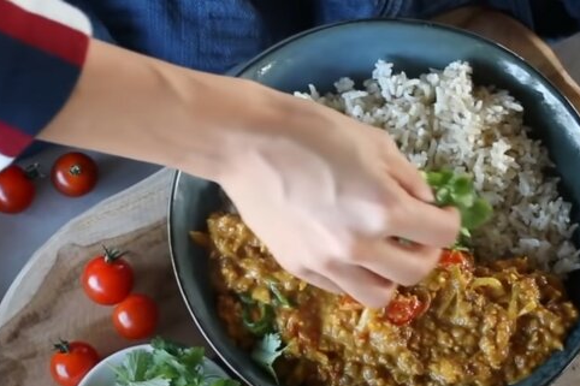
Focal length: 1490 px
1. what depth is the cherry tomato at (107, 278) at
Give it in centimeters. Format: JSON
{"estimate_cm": 79.0}
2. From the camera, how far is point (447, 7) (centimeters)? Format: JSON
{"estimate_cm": 83.0}
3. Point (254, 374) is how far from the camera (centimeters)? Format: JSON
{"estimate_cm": 75.9}
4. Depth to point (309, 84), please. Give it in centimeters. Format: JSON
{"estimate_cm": 81.8}
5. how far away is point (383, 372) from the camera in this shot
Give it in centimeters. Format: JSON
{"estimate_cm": 76.2}
